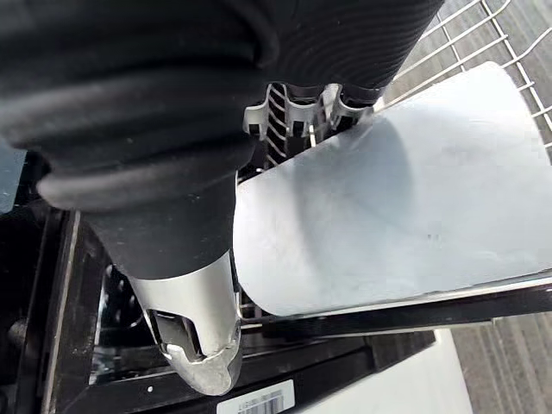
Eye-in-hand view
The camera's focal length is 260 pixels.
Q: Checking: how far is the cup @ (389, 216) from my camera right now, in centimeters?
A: 10.1
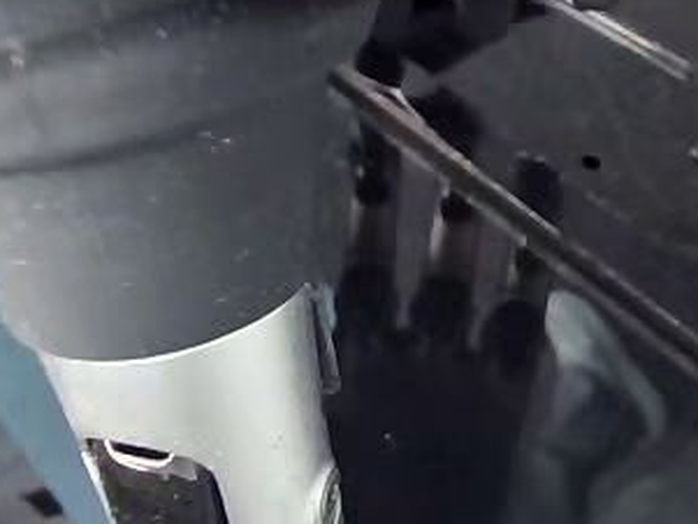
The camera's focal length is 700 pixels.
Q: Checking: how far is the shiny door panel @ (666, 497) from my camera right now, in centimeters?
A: 10.5
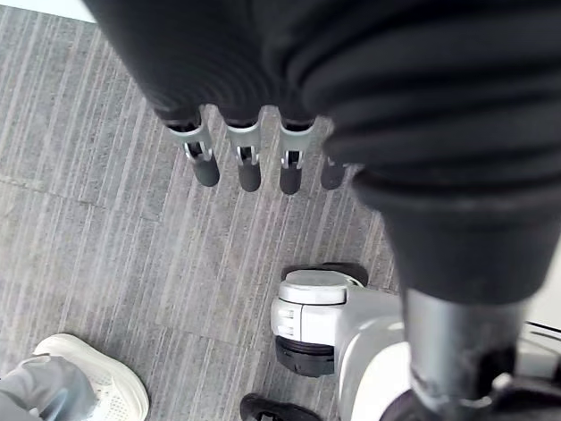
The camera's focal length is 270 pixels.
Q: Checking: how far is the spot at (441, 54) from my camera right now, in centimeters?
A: 5.6
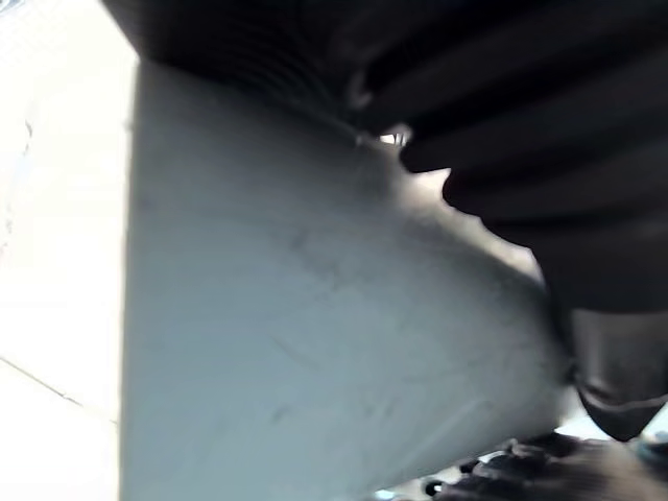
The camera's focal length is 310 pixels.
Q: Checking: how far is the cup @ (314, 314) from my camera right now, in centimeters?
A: 6.0
